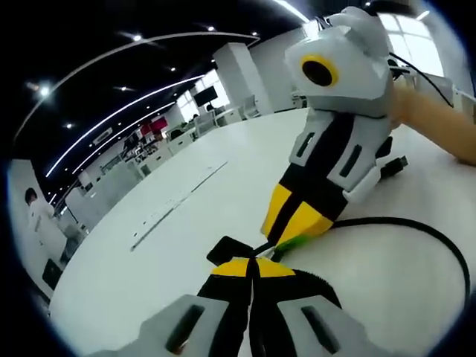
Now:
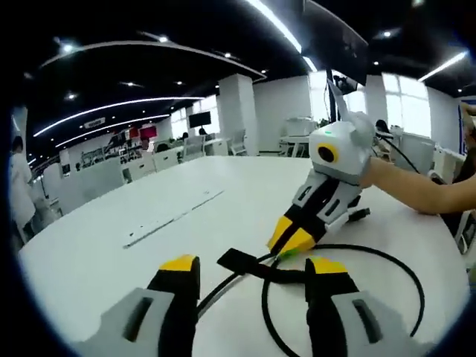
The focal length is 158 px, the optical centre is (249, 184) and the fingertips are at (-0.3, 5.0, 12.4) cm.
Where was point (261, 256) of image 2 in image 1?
[258, 247]
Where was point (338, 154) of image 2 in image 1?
[337, 68]
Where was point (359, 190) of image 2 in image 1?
[388, 128]
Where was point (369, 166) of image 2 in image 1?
[392, 88]
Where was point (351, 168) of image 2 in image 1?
[365, 89]
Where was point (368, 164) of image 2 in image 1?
[390, 85]
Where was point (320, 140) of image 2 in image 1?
[304, 52]
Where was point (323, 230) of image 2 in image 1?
[344, 200]
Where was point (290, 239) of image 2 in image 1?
[290, 221]
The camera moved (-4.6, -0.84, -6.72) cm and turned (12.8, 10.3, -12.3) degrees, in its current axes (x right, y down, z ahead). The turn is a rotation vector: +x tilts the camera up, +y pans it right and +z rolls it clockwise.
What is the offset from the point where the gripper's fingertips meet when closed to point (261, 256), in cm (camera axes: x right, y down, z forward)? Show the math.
Match in image 1: (258, 247)
Lens distortion: small
With the camera's turn undone = (258, 247) rotated by (-12.8, -10.3, 12.3) degrees = (209, 291)
Shift in x = 209 - 261 = -52 px
Pixels from centre = 209 - 249 = -40 px
Depth = (focal length * move right - pixels from centre * move ahead) / shift = (158 * (-4.6) - (-40) * (-6.72)) / (-52) = (-726.8 - 268.8) / (-52) = -995.6 / (-52) = 19.1 cm
Right of the camera: about 1.5 cm
Down from the camera: about 9.6 cm
Offset = (right, down, depth) - fingertips = (1.5, 9.6, 19.1) - (-0.3, 5.0, 12.4) = (1.8, 4.6, 6.7) cm
Would the fingertips close on that exact spot? no
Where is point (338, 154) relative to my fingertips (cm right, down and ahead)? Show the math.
Match in image 1: (337, 68)
Lens distortion: too large to triangulate
Depth by eye: about 15.2 cm
Right of the camera: about 9.8 cm
Down from the camera: about -3.3 cm
Offset = (right, down, depth) - fingertips = (9.8, -3.3, 15.2) - (-0.3, 5.0, 12.4) = (10.1, -8.3, 2.8) cm
Would the fingertips close on that exact spot? no
